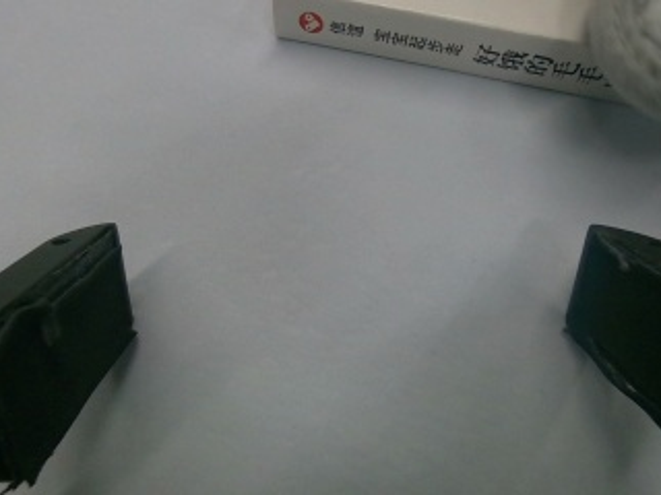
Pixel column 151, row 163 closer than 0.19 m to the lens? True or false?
True.
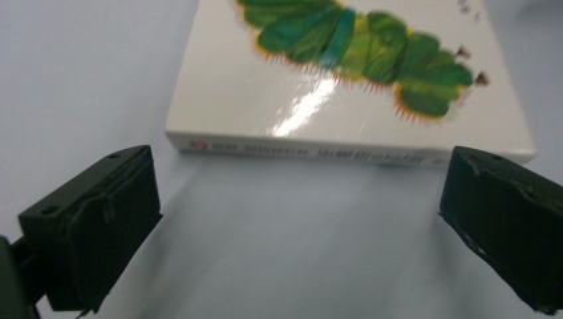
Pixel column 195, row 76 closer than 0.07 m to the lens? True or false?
False.
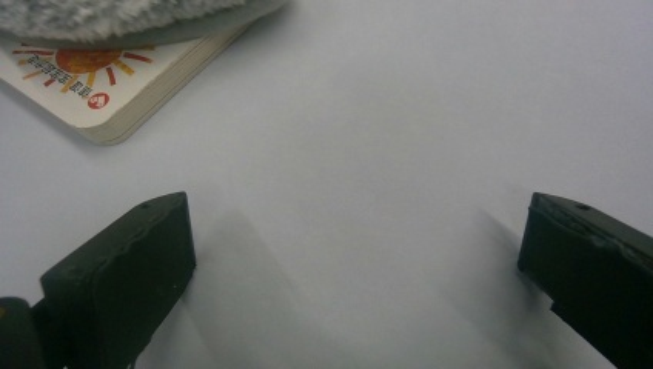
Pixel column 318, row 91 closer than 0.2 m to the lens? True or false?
True.
